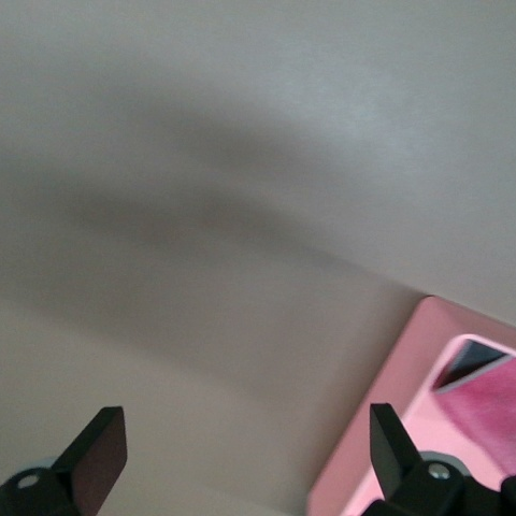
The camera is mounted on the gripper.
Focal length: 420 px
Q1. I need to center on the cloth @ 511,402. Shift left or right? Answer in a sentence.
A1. Relative to my fingers, the cloth @ 511,402 is on my right.

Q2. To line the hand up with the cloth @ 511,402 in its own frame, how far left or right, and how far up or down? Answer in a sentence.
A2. The gripper should go 0.259 meters to the right and 0.121 meters down.

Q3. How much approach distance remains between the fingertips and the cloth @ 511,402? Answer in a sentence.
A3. The forward offset of the cloth @ 511,402 from the gripper's fingertips along the gripper's axis is 0.254 meters.

